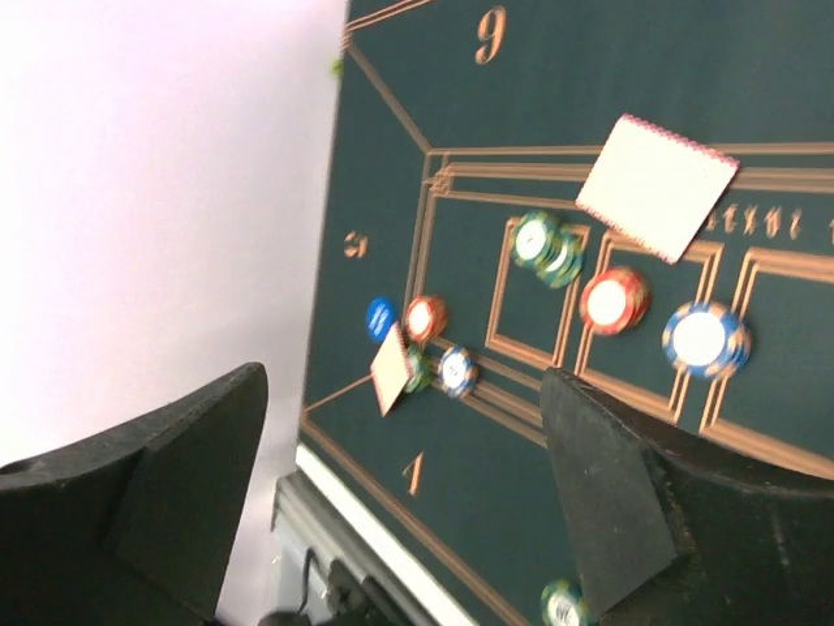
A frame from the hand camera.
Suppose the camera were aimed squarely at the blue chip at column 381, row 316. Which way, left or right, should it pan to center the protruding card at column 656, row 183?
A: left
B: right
B
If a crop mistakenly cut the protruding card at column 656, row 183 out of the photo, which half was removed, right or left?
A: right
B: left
A
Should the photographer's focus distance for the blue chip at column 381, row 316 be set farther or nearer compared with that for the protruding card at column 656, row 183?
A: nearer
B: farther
B
